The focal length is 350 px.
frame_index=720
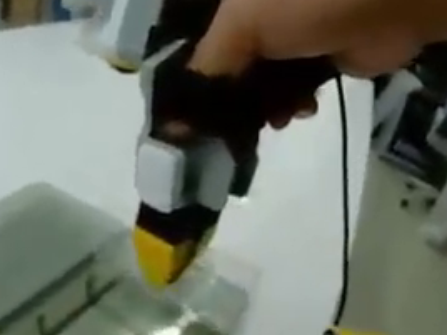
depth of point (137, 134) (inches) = 21
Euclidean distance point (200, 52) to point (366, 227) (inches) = 81
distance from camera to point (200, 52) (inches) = 6
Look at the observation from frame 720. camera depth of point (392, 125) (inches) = 113
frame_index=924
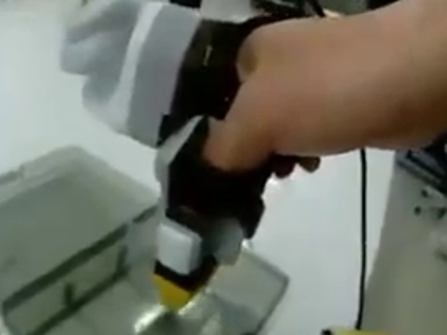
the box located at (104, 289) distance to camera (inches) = 10
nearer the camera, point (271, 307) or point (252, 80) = point (252, 80)
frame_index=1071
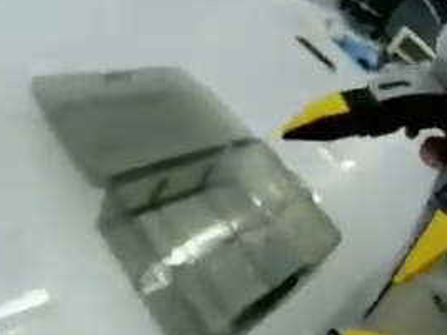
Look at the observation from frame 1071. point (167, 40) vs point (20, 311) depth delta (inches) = 12
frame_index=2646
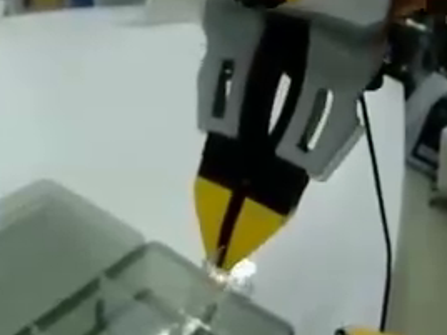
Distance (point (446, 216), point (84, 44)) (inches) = 107
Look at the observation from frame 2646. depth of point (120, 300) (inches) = 7
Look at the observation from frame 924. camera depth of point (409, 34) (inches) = 4
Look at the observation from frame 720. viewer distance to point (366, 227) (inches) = 78
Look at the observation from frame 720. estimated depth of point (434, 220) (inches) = 81
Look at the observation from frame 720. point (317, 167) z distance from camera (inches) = 23
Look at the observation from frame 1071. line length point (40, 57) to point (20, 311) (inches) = 10
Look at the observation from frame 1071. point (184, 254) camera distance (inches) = 10
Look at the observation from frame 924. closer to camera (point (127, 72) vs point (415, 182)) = point (127, 72)
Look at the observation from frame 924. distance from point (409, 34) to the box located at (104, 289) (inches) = 10
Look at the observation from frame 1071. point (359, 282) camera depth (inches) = 13
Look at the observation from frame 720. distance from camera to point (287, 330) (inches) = 11
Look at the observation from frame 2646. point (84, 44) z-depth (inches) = 30
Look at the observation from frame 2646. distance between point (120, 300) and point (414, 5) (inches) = 9
